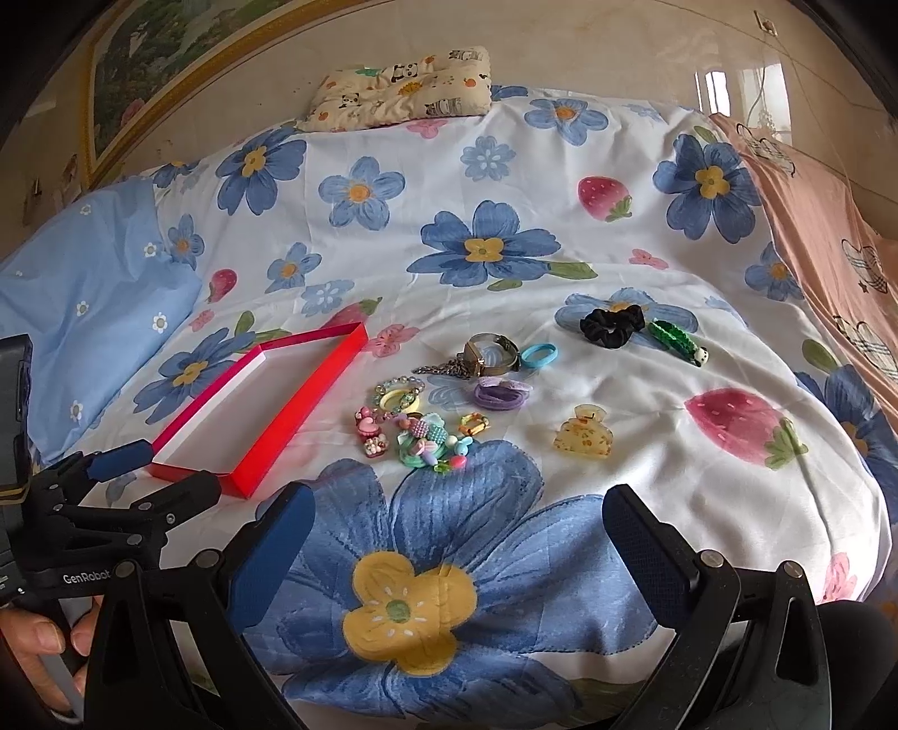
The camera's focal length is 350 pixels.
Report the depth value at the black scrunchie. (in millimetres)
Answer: 342 millimetres
